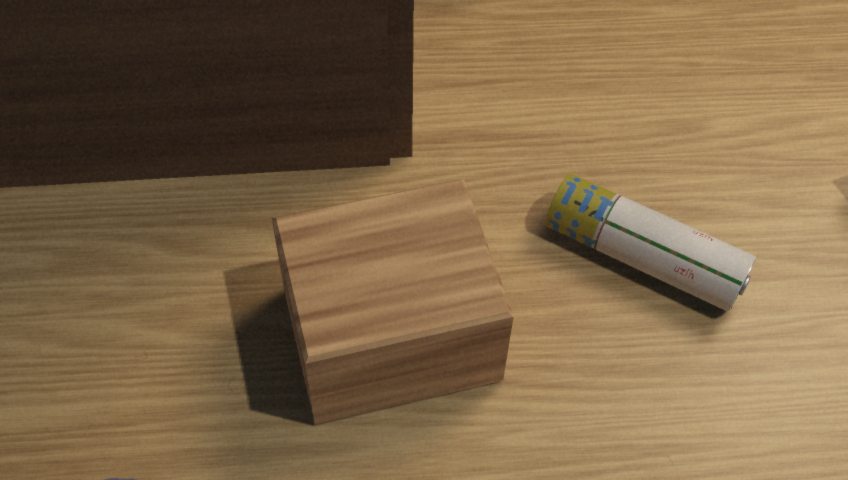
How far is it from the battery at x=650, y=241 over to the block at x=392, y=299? 3.9 inches
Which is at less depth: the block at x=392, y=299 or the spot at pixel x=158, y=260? the block at x=392, y=299
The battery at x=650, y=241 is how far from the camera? 14.5 inches
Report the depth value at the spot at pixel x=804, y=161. 16.3 inches
